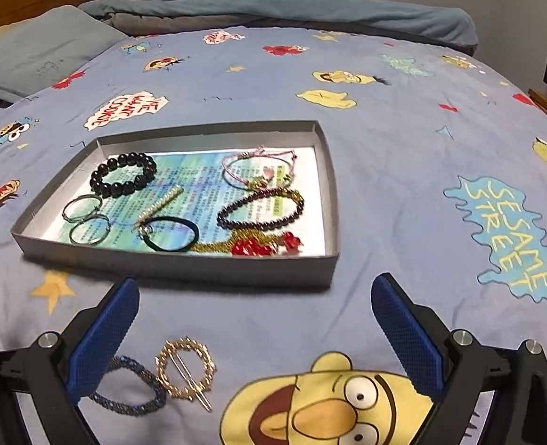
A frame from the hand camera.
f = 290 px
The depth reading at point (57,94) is 21.5 in.
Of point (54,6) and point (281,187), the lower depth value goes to point (281,187).
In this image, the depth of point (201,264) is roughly 7.1 in.
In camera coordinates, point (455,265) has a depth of 8.1 in.
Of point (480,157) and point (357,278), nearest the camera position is point (357,278).
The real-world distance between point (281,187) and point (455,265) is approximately 6.9 in.
